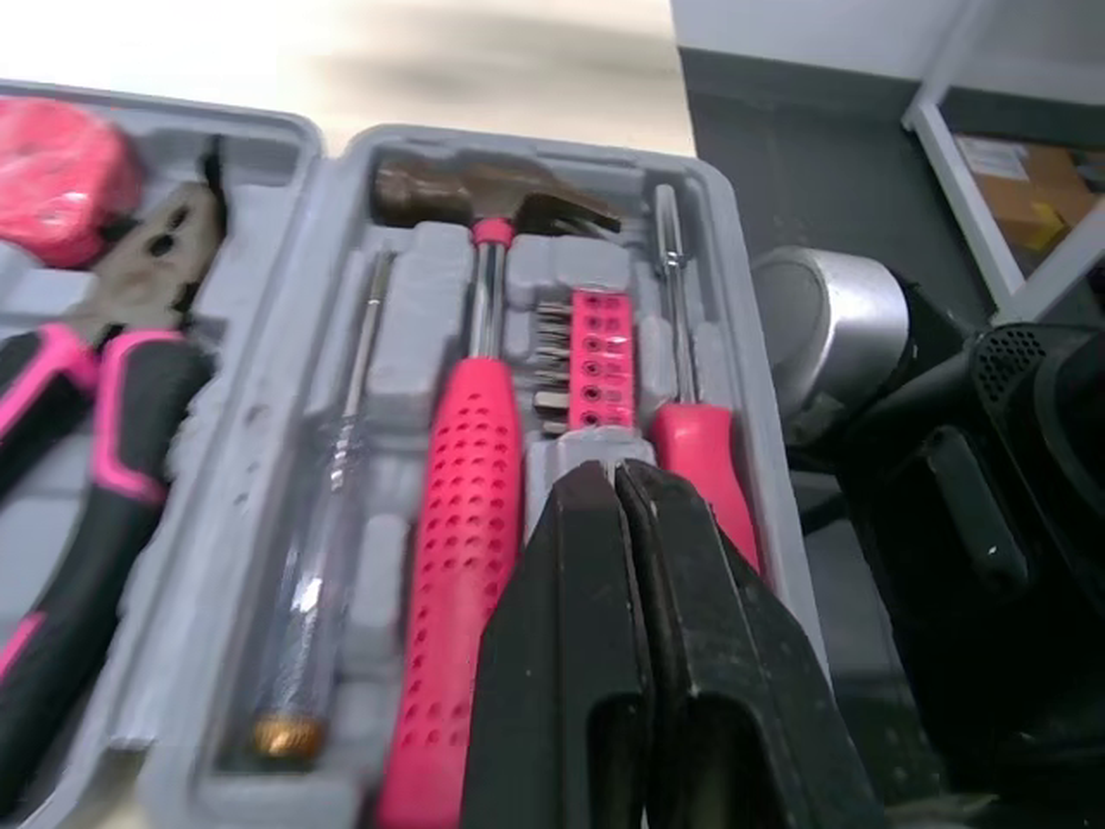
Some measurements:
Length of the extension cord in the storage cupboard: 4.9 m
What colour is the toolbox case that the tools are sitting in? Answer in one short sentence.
The toolbox case is grey.
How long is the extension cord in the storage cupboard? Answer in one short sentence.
The extension cord is 4.9 m long.
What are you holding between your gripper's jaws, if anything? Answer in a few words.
Nothing, the jaws are closed
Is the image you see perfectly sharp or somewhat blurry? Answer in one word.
Blurry
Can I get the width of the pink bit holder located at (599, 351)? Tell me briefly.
The width across the pink bit holder located at (599, 351) works out to 1.6cm.
